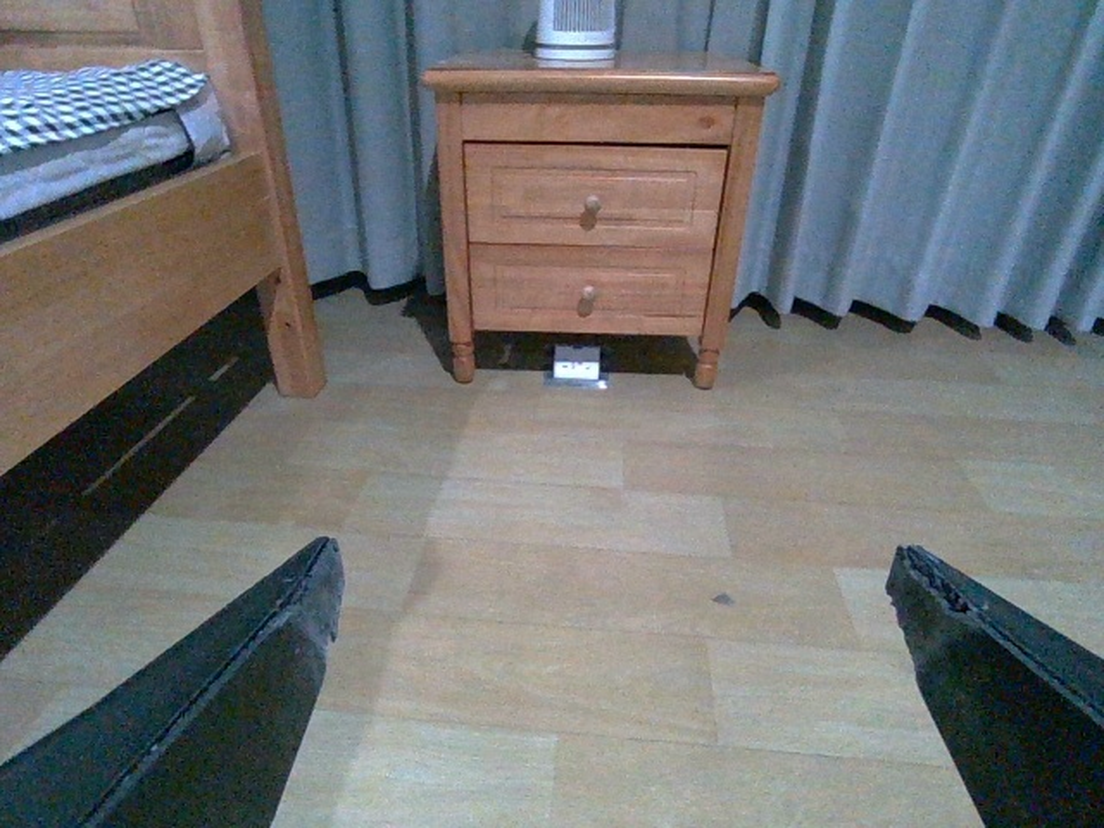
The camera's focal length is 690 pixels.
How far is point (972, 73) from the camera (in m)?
1.139
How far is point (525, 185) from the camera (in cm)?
100.9
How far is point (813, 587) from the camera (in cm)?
80.8
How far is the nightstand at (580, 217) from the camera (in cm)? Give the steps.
Actual size ≈ 44.5 cm
Edges: (442, 215), (742, 221)
Apparent size = sqrt((742 - 442)^2 + (221 - 215)^2) = 300 px
Distance from the camera = focal length * actual size / apparent size = 690 * 44.5 / 300 = 102.3 cm
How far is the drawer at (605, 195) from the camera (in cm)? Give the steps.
Actual size ≈ 37.2 cm
Edges: (466, 191), (720, 199)
Apparent size = sqrt((720 - 466)^2 + (199 - 191)^2) = 254 px
Distance from the camera = focal length * actual size / apparent size = 690 * 37.2 / 254 = 101.1 cm
